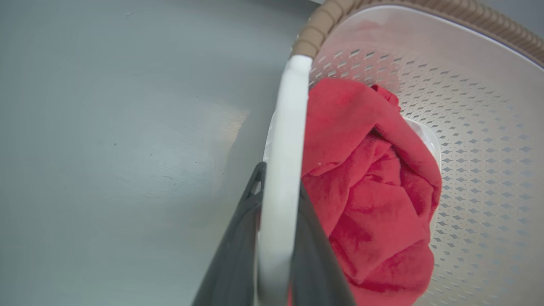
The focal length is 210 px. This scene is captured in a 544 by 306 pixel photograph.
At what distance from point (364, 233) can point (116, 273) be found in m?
0.22

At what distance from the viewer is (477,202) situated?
0.22 m

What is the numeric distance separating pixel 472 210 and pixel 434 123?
10.8cm

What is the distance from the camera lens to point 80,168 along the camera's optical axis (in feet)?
0.59

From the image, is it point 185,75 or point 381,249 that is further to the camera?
point 185,75

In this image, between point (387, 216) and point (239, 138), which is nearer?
point (387, 216)

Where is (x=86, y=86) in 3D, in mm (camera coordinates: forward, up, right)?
(182, 70, -174)

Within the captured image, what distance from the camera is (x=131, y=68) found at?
19.2cm

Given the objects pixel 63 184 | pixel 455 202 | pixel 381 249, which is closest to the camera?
pixel 381 249

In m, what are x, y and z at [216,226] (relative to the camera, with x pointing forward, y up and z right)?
(0.211, -0.066, -0.058)

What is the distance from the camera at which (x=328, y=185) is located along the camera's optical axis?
0.427ft

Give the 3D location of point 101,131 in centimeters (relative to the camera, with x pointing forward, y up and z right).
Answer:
(18.6, 2.9, -16.1)

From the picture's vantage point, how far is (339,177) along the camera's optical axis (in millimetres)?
130

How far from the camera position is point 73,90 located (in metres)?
0.18

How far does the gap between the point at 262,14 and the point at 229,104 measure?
0.11 m

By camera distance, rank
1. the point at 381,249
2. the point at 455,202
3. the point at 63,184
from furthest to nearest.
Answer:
the point at 455,202 → the point at 63,184 → the point at 381,249

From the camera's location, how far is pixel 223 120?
8.53 inches

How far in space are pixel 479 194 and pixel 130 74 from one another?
15.31 inches

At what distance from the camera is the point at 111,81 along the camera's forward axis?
188mm

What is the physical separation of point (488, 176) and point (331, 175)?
216 millimetres

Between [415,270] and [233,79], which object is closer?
[415,270]

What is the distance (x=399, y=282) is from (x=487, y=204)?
0.551ft

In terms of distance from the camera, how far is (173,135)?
204mm
